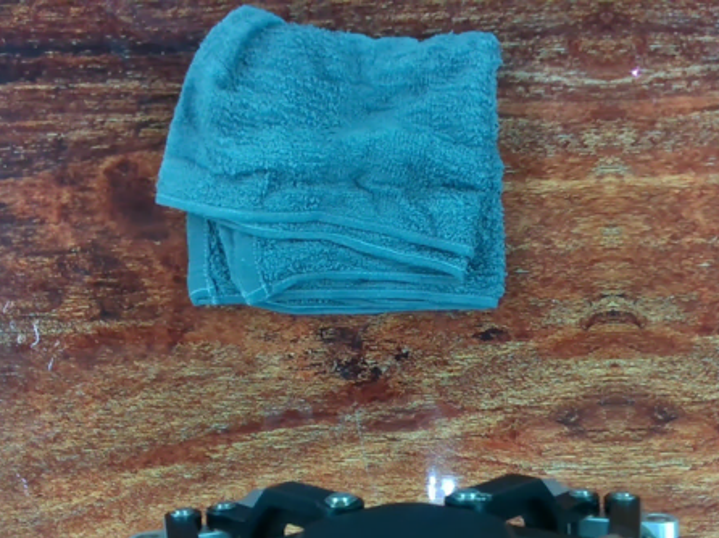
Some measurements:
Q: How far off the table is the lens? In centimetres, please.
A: The camera is at 44.2cm.
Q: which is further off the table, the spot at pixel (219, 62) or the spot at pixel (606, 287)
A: It's the spot at pixel (219, 62).
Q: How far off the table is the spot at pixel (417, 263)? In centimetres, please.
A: It's 2.2cm up.
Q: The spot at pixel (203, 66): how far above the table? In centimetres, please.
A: It's 4.5cm up.
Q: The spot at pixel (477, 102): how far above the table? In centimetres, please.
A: Its height is 3.6cm.
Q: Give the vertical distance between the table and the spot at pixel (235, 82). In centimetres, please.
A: Its height is 4.0cm.
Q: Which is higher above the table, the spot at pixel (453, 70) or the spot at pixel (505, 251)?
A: The spot at pixel (453, 70) is higher.
